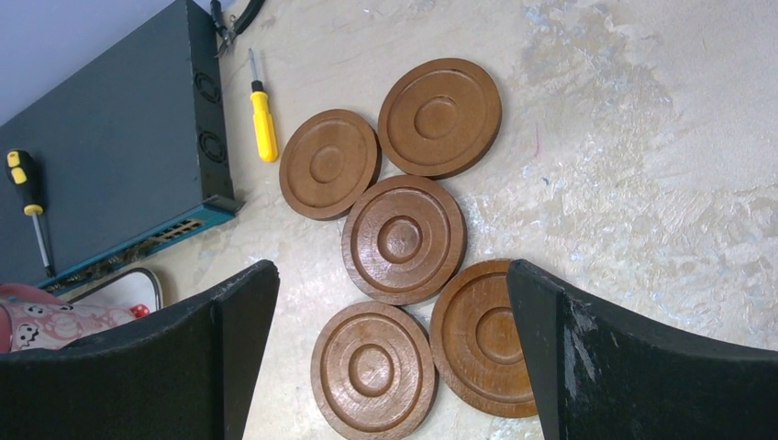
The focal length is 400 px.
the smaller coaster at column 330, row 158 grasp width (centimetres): 10.8
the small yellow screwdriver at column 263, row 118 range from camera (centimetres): 41.8
